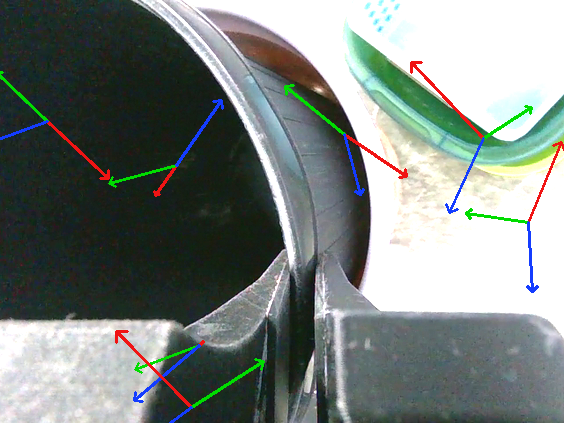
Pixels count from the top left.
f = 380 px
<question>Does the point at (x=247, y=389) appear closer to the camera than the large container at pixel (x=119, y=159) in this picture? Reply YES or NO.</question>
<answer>YES</answer>
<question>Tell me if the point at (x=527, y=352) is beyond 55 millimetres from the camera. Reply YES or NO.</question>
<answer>NO</answer>
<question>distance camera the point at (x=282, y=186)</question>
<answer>approx. 116 millimetres</answer>
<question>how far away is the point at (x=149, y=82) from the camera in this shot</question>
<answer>approx. 226 millimetres</answer>
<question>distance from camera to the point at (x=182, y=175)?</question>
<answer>approx. 299 millimetres</answer>
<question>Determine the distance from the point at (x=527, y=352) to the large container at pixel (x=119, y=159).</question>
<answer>approx. 278 millimetres</answer>
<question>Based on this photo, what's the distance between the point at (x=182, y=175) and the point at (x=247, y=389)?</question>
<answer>approx. 258 millimetres</answer>
